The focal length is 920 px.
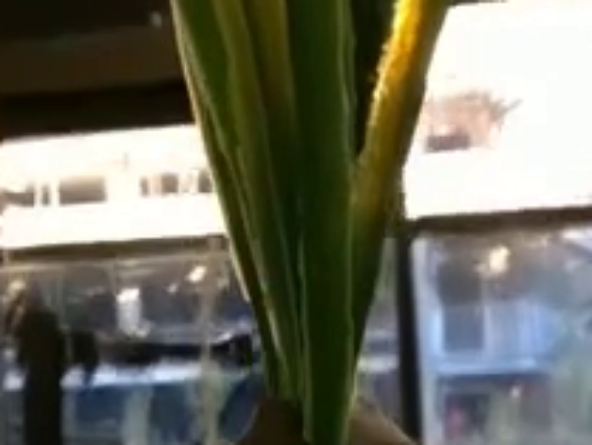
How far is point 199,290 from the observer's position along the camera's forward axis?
3251 millimetres

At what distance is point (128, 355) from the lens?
116.0 centimetres

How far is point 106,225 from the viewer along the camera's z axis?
3305 mm

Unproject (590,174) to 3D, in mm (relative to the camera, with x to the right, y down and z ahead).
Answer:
(1051, -168, 3393)

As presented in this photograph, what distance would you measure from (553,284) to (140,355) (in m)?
2.453

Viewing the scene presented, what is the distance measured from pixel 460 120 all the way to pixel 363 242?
340.9 centimetres

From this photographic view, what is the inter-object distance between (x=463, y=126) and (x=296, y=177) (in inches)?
134.25

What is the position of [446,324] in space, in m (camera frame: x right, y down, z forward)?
(0.539, 0.376, 3.374)

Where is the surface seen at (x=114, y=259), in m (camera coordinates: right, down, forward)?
(-0.662, 0.136, 3.293)

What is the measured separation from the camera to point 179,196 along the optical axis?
329.6 centimetres

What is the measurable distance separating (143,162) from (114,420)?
928 millimetres

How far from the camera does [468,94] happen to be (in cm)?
344.3

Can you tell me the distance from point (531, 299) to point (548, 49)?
35.74 inches

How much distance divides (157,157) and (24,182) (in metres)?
0.508

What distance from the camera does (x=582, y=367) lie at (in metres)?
3.334

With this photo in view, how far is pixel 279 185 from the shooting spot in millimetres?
95

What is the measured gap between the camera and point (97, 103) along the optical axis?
3363 millimetres

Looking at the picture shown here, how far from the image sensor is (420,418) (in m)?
3.358
